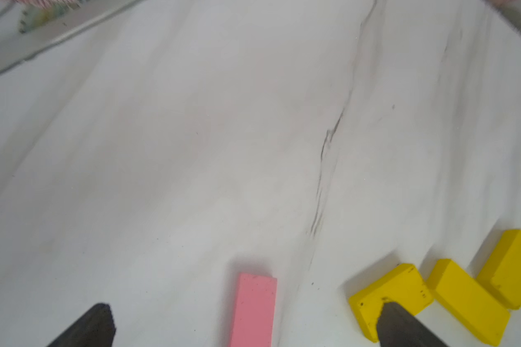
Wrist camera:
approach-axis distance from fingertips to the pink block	6.5 centimeters
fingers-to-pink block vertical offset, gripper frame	down: 9.7 centimeters
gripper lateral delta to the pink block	right: 0.3 centimeters
